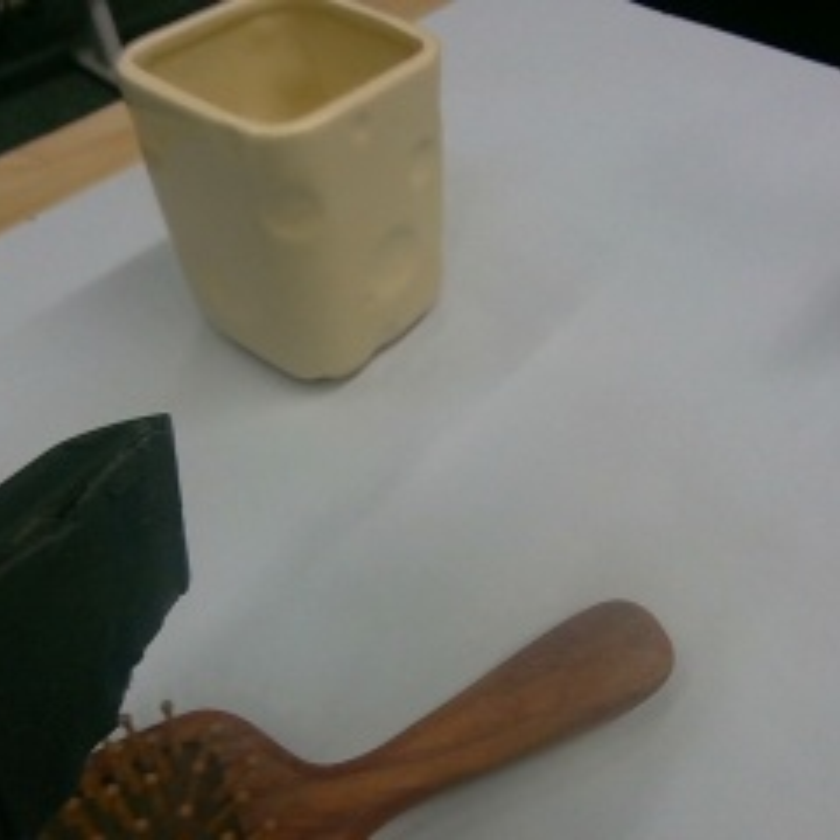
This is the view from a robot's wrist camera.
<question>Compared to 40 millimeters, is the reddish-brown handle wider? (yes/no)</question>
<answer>No</answer>
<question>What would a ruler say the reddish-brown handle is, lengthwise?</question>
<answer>About 93 millimeters, I think.</answer>
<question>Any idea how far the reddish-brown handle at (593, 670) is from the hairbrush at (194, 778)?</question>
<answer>They're about 108 millimeters apart.</answer>
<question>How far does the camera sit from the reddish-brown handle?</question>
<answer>About 211 millimeters from the camera.</answer>
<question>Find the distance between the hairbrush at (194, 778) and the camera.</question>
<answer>190 millimeters.</answer>
